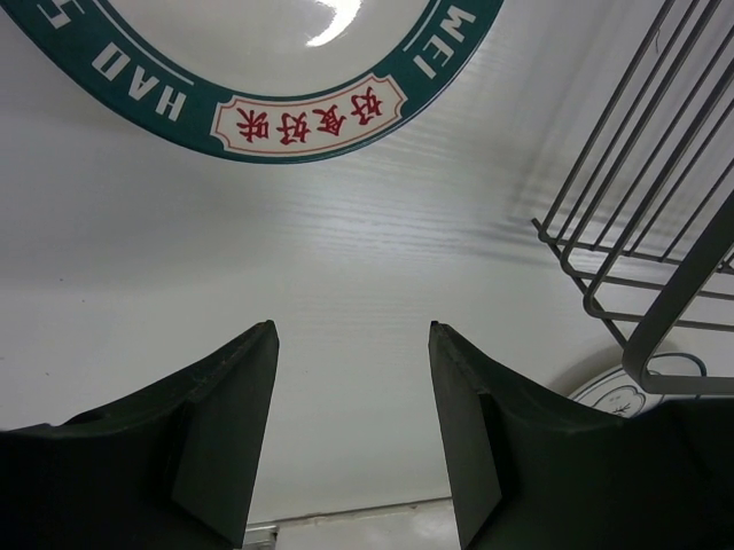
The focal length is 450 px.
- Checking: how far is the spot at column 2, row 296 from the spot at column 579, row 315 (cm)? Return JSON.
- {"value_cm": 33.9}
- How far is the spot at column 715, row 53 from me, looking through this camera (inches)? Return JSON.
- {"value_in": 9.1}
